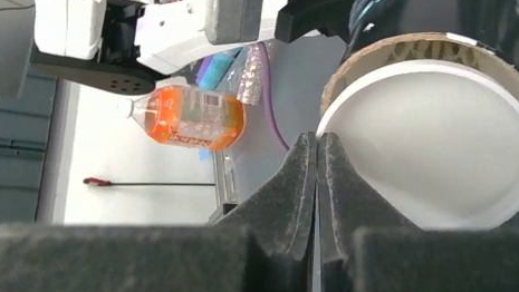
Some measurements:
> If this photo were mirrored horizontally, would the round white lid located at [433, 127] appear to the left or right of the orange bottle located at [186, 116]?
left
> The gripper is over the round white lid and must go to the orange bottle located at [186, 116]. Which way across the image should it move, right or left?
left
